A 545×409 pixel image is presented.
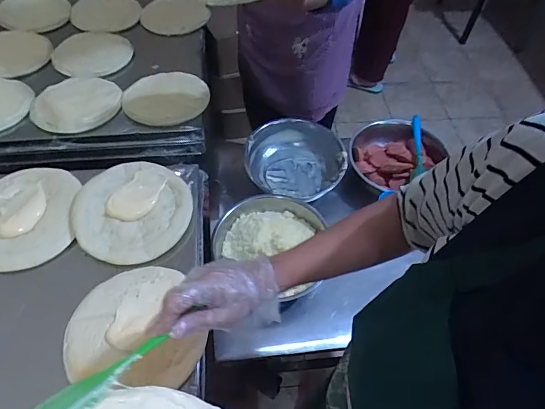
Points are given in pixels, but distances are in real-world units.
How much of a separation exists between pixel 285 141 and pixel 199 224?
1.616ft

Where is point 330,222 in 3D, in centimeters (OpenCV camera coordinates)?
(15.3, 4.7, 106.0)

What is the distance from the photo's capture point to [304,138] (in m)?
1.12

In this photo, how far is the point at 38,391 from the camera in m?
0.57

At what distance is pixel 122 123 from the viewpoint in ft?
2.98

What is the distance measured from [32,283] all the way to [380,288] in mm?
674

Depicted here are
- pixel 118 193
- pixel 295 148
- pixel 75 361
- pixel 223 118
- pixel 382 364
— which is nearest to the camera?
pixel 382 364

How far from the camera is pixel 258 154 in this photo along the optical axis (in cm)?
112.1

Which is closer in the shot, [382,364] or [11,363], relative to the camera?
[382,364]

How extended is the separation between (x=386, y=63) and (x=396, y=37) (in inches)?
8.70

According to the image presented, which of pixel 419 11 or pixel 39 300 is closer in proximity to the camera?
pixel 39 300

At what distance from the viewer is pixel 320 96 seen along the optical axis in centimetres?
124.2

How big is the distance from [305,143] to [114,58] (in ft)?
1.87

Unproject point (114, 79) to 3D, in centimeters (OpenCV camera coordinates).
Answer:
(-41.2, -32.7, 104.6)

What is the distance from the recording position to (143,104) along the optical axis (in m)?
0.94

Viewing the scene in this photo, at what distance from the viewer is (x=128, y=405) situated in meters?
0.34

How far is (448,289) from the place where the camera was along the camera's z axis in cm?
27.0

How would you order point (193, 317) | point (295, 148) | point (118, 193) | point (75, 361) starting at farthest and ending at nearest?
point (295, 148), point (118, 193), point (75, 361), point (193, 317)

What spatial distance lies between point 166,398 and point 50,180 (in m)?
0.54

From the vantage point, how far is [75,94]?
973 mm

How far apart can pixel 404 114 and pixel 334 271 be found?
1.92 m

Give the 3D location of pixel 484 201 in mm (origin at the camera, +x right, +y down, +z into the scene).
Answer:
(156, -2, 294)

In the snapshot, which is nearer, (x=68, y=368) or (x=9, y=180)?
(x=68, y=368)
